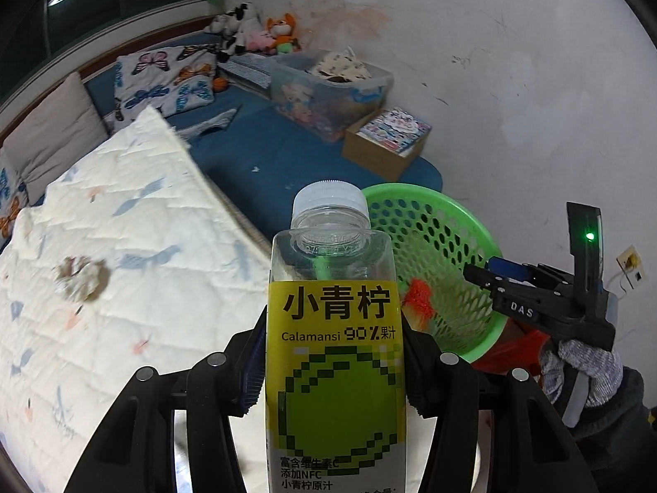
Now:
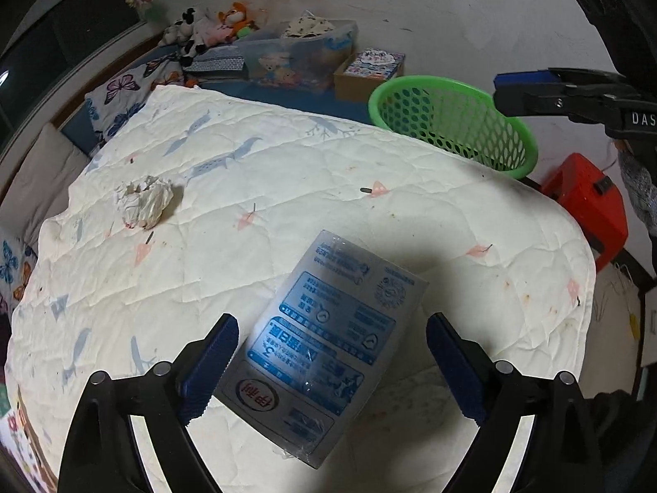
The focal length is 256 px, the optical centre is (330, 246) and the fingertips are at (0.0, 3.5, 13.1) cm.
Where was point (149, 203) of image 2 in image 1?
[75, 292]
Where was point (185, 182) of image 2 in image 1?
[113, 268]
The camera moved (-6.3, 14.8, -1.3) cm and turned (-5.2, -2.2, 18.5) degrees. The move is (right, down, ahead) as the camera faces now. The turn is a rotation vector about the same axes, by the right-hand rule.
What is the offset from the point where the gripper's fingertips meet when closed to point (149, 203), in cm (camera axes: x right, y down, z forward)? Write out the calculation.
In image 1: (75, 292)
Lens distortion: too large to triangulate
Estimated depth ≈ 18.4 cm
Right of the camera ≈ -16.2 cm
Down from the camera ≈ -3.9 cm
From the fingertips = (right, down, depth) − fingertips = (-16.2, -3.9, 18.4) − (0.0, 3.5, 13.1) = (-16.2, -7.4, 5.3) cm
Would closing now pinch that exact spot? no
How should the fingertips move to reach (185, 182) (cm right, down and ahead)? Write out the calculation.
In image 1: (113, 268)
Lens distortion: too large to triangulate
Estimated depth ≈ 23.5 cm
Right of the camera ≈ -15.4 cm
Down from the camera ≈ -6.9 cm
From the fingertips = (right, down, depth) − fingertips = (-15.4, -6.9, 23.5) − (0.0, 3.5, 13.1) = (-15.4, -10.4, 10.4) cm
Would closing now pinch that exact spot? no
